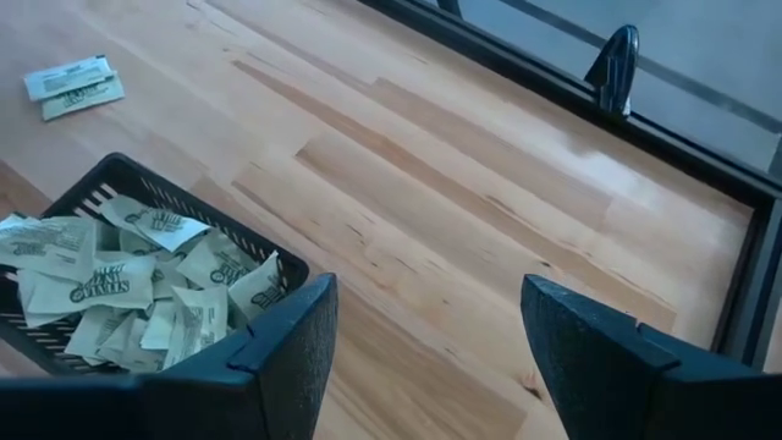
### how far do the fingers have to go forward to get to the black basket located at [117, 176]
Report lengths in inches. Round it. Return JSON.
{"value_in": 6}

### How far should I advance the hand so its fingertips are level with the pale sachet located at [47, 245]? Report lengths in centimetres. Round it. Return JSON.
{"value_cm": 11}

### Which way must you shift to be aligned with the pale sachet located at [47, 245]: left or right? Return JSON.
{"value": "left"}

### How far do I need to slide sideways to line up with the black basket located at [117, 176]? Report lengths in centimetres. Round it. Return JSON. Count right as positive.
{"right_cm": -19}

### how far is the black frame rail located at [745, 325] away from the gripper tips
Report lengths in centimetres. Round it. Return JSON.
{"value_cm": 28}

